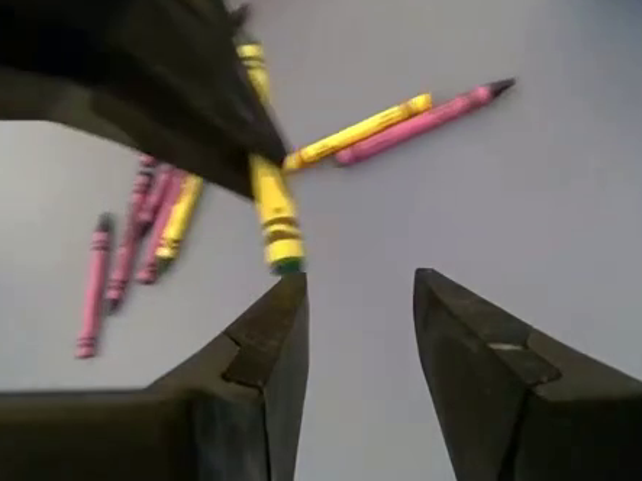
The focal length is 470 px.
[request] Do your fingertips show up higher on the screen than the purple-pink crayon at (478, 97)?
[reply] no
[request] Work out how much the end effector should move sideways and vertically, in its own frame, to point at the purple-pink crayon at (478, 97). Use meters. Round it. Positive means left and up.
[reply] [-0.07, 0.03]
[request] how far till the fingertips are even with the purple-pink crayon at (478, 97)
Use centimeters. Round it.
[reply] 13
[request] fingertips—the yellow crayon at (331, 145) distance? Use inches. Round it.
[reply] 6
